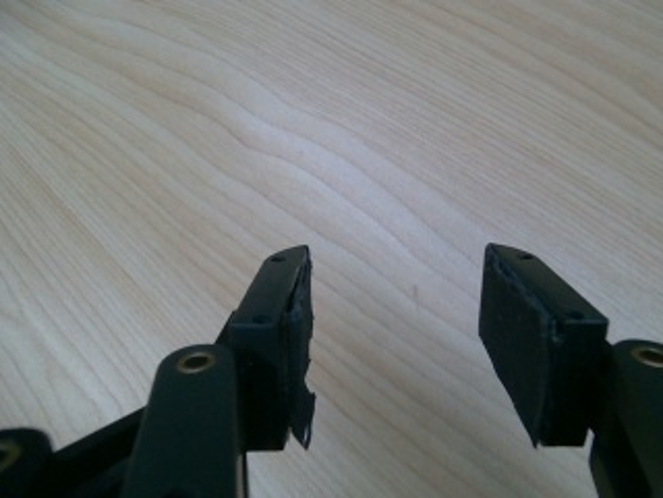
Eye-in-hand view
**Question:** Estimate how far the surface at [429, 214] lies from the surface at [421, 113] in the physical scene. Answer in m. Leave out the unit.
**Answer:** 0.050

**Question:** The surface at [185, 71] is further than the surface at [274, 208] by how much? Answer in m. Leave out the unit.
**Answer:** 0.036

**Question:** What's the z-distance of the surface at [299, 281] from the camera? Answer in m. Leave out the unit.
**Answer:** 0.091

**Question:** So how far is the surface at [185, 71] from the surface at [601, 357]? Answer in m. Leave out the unit.
**Answer:** 0.211

**Question:** Compare the depth of the surface at [429, 214] and the surface at [601, 357]; which is closer to the camera?
**Answer:** surface at [601, 357]

**Question:** Estimate how far from the lens the surface at [521, 162] is. Answer in m. Leave out the unit.
**Answer:** 0.177

**Question:** In this picture, how far from the camera is the surface at [421, 113]? Answer in m. Leave out the unit.
**Answer:** 0.192

